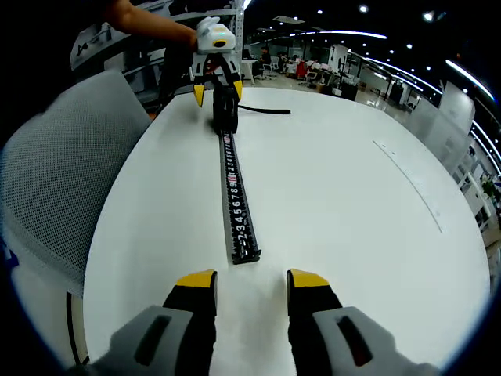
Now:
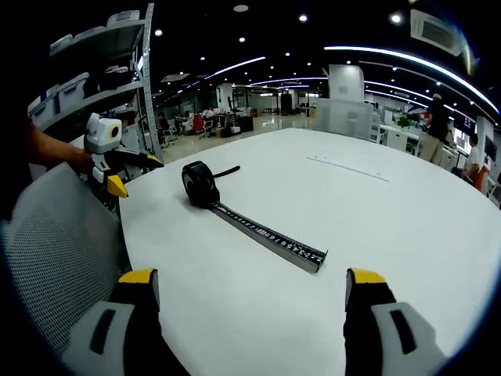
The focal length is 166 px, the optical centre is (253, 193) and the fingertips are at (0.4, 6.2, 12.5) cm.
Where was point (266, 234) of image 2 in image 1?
[233, 184]
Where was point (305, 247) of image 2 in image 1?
[250, 226]
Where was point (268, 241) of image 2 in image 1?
[226, 192]
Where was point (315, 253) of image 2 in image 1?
[251, 242]
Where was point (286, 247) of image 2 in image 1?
[234, 210]
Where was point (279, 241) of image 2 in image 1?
[235, 199]
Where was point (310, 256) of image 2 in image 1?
[243, 240]
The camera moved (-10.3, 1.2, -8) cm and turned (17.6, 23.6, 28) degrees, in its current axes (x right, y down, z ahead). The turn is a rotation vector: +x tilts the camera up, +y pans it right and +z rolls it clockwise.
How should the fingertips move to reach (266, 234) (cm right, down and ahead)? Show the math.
Same point in image 1: (233, 184)
Lens distortion: small
With the camera's turn undone = (233, 184) rotated by (-17.6, -23.6, -28) degrees = (167, 269)
Disparity in x = 167 - 266 = -99 px
Pixels from centre = 167 - 253 = -86 px
Depth = (focal length * move right - pixels from centre * move ahead) / disparity = (166 * (-10.3) - (-86) * (-8)) / (-99) = (-1709.8 - 688) / (-99) = -2397.8 / (-99) = 24.2 cm
Right of the camera: about 1.9 cm
Down from the camera: about 6.2 cm
From the fingertips = (right, down, depth) - fingertips = (1.9, 6.2, 24.2) - (0.4, 6.2, 12.5) = (1.5, 0.0, 11.7) cm
Between the fingers? no
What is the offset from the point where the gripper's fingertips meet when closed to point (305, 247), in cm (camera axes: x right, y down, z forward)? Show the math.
Same point in image 1: (250, 226)
Lens distortion: small
With the camera's turn undone = (250, 226) rotated by (-17.6, -23.6, -28) degrees = (209, 304)
Disparity in x = 209 - 305 = -96 px
Pixels from centre = 209 - 253 = -44 px
Depth = (focal length * move right - pixels from centre * move ahead) / disparity = (166 * (-10.3) - (-44) * (-8)) / (-96) = (-1709.8 - 352) / (-96) = -2061.8 / (-96) = 21.5 cm
Right of the camera: about 7.2 cm
Down from the camera: about 7.5 cm
From the fingertips = (right, down, depth) - fingertips = (7.2, 7.5, 21.5) - (0.4, 6.2, 12.5) = (6.8, 1.3, 9.0) cm
Between the fingers? no
